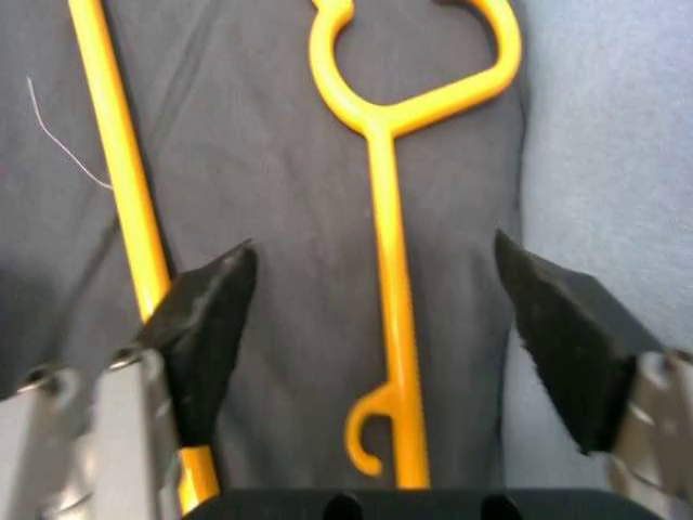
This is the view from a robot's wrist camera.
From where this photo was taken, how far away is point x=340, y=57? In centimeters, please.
17.8 cm
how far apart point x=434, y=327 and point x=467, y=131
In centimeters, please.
7.6 cm
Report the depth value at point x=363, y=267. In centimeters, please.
16.6 cm
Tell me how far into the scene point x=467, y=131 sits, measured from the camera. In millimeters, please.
176 mm
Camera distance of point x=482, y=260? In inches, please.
6.6 in
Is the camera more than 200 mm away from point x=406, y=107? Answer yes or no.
no
